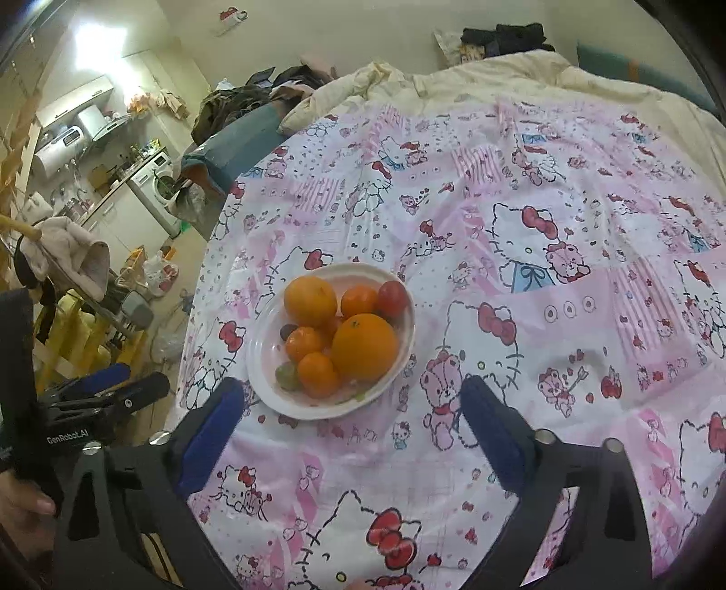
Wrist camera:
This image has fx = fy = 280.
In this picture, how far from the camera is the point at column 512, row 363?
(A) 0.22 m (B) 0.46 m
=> A
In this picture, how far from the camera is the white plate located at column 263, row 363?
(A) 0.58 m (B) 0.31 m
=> B
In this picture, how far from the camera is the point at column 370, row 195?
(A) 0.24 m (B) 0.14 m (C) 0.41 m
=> C
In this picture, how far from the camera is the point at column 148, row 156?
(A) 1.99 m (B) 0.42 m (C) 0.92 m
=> A
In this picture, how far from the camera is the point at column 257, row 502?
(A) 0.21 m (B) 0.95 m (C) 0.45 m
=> A
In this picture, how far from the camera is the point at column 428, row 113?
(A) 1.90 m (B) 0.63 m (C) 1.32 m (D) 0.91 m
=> B
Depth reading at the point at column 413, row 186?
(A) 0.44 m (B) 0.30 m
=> A
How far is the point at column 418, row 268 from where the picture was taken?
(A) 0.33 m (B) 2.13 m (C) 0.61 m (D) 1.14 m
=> A
